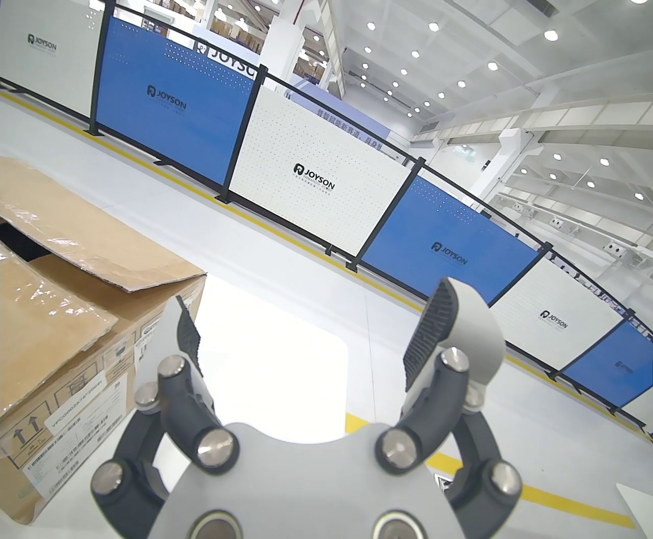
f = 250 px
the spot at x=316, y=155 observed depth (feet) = 7.0
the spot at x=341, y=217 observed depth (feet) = 7.7
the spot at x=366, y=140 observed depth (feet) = 6.7
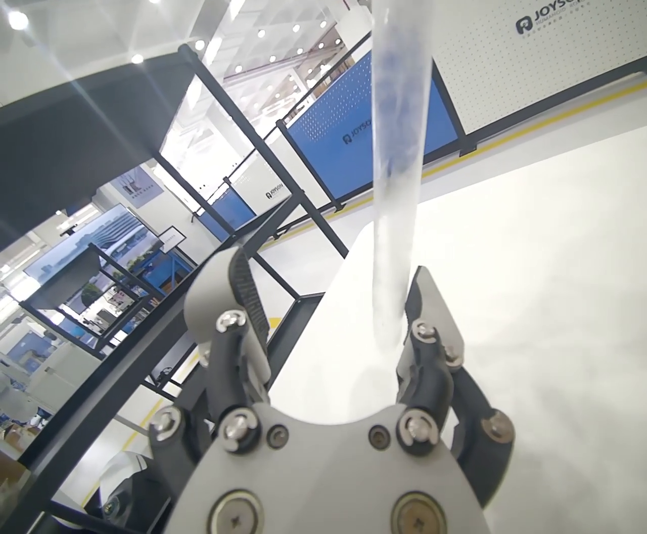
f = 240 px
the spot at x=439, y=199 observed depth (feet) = 1.2
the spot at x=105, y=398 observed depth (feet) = 0.9
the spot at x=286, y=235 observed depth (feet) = 11.1
